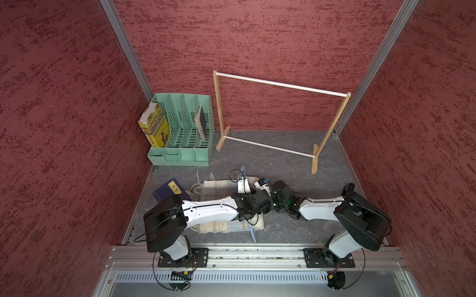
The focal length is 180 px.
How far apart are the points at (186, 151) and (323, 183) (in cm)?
78.8
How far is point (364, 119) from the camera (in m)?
1.005
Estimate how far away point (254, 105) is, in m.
1.114
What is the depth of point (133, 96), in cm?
91.4
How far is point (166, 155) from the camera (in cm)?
102.5
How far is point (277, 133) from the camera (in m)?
1.221
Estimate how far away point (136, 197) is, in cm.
94.7
